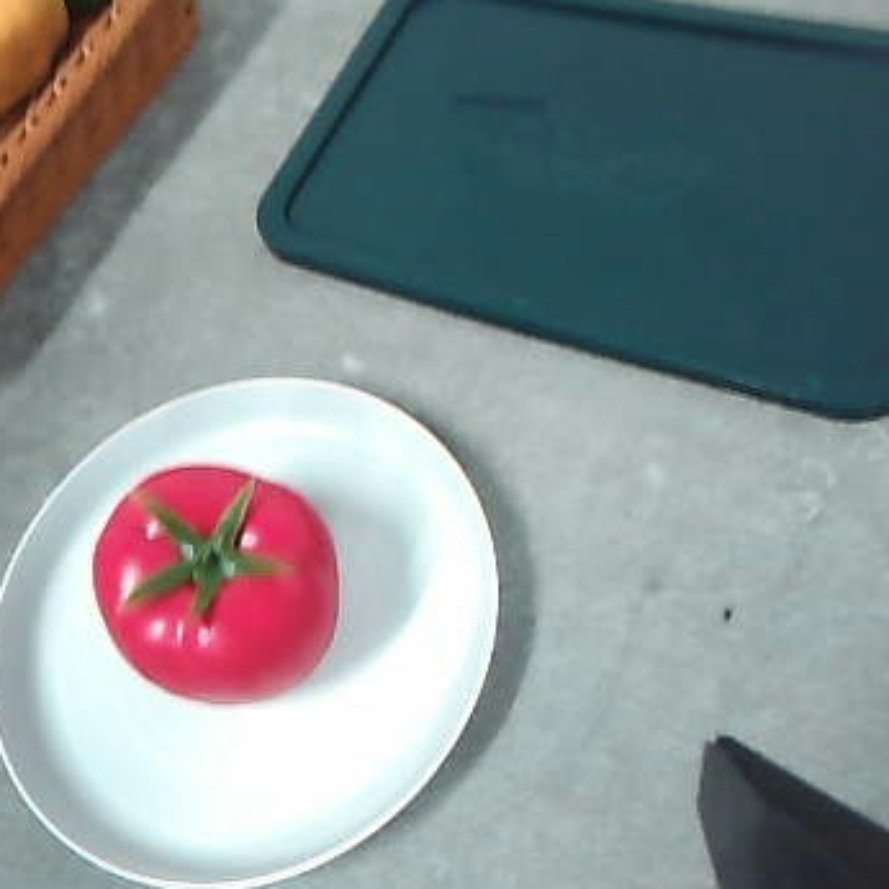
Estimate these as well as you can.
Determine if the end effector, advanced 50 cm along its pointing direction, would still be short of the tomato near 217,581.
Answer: nope
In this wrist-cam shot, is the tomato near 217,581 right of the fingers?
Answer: nope
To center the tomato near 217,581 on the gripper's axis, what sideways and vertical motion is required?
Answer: left 3.7 cm, down 8.1 cm
